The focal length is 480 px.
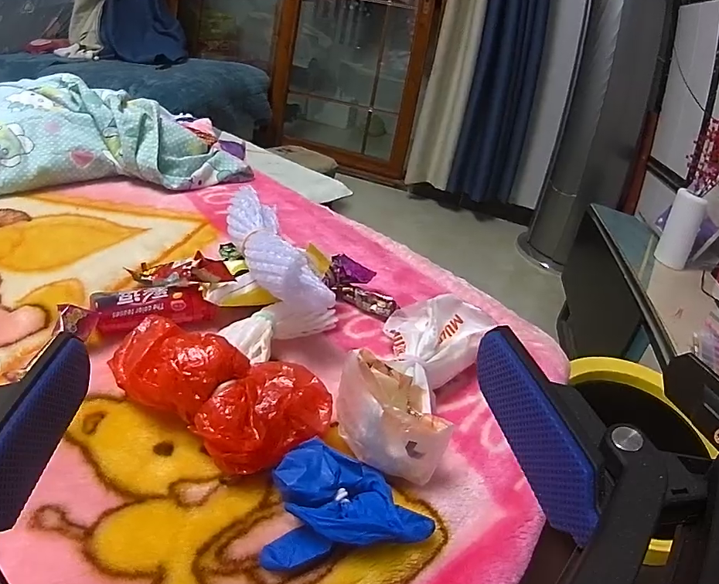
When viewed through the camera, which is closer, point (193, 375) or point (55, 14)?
point (193, 375)

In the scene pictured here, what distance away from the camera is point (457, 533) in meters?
0.25

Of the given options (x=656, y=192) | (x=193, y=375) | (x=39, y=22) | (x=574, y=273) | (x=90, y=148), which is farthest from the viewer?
(x=39, y=22)

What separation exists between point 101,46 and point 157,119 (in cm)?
206.6

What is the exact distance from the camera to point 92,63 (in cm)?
177.3

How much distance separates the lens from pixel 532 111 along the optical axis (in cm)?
208.7

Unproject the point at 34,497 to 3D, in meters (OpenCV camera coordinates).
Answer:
(-0.160, 0.118, 0.190)

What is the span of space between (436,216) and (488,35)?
2.882ft

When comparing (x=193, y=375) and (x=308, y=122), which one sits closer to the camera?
(x=193, y=375)

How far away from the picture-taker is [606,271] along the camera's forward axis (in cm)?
115.2

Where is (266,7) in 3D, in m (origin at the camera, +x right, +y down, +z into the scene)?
(-0.487, -1.601, 2.306)

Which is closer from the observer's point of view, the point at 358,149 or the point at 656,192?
the point at 656,192

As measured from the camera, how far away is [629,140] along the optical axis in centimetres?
173.1

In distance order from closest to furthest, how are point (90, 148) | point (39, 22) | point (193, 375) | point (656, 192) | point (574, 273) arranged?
point (193, 375), point (90, 148), point (574, 273), point (656, 192), point (39, 22)

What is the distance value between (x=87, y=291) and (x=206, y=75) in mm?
1838

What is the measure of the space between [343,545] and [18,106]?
0.64 meters

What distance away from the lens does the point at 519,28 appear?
1816 millimetres

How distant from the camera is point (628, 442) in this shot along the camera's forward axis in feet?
0.25

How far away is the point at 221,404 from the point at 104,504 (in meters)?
0.09

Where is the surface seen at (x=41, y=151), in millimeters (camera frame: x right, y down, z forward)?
(-382, -161, 462)

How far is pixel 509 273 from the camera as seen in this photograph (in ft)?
6.17

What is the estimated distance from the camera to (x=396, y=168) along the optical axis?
96.66 inches

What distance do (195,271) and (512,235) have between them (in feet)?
6.86
